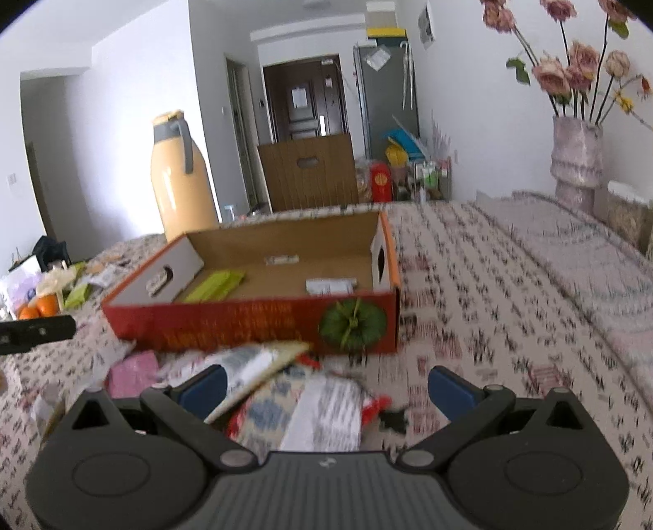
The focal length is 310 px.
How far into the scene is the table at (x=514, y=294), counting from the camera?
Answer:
32.1 centimetres
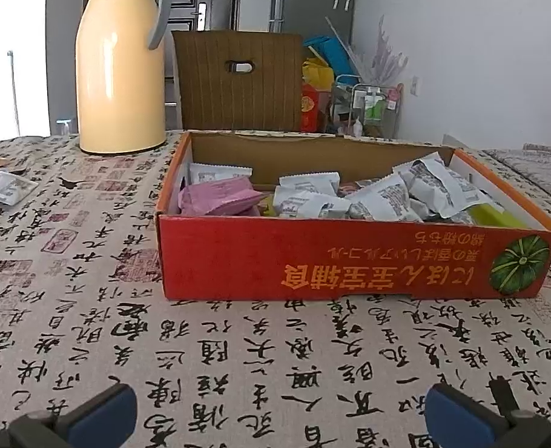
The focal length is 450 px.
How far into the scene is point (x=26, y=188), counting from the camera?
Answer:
50.2 centimetres
